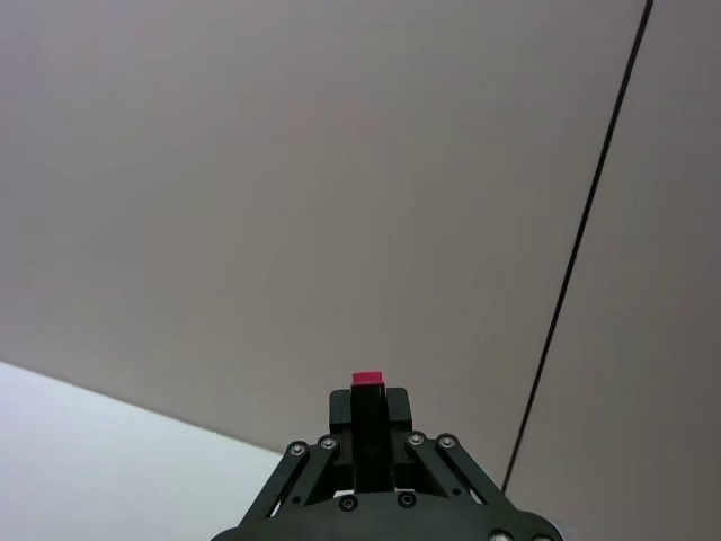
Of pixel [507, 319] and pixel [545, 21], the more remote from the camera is pixel [507, 319].
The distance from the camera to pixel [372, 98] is 34 centimetres.
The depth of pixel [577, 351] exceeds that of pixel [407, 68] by 5 centimetres.
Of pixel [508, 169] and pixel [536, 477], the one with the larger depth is pixel [536, 477].
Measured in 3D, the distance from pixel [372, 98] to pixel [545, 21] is 13 centimetres.
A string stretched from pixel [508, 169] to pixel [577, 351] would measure 17 centimetres.
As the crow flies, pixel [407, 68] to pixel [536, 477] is 40 centimetres.
